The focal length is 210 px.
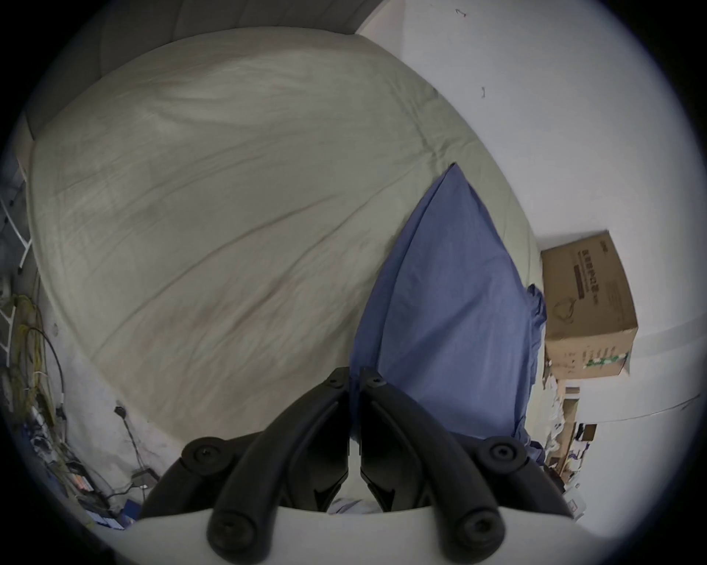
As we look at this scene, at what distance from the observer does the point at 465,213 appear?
1.069ft

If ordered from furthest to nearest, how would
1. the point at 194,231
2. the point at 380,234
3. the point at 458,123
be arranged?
1. the point at 458,123
2. the point at 380,234
3. the point at 194,231

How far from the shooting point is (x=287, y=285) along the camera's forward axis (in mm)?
159

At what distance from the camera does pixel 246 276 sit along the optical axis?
144 mm

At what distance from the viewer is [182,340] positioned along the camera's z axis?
0.362 feet

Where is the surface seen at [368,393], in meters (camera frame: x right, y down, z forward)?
(0.006, 0.047, 0.081)

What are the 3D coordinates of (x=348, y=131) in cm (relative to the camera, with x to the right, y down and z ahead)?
(-0.7, -20.5, 23.3)

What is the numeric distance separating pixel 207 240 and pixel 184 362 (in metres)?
0.09

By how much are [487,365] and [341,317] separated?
287 millimetres

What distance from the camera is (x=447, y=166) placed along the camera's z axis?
35.9 centimetres

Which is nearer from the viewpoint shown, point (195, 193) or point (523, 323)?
point (195, 193)

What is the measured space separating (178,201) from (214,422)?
17.3 cm

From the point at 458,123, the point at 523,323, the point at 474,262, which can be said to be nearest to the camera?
the point at 474,262

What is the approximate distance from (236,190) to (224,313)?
0.338 ft

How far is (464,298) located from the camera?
10.84 inches

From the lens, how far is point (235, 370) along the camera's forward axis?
0.12 meters

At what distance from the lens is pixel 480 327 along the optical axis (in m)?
0.29

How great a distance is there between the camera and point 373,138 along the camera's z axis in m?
0.26

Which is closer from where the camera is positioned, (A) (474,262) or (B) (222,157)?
(B) (222,157)

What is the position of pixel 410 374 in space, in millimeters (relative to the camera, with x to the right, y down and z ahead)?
(57, 93, 197)

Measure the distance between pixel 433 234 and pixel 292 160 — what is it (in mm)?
195

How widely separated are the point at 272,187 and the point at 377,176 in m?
0.14

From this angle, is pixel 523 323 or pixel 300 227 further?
pixel 523 323
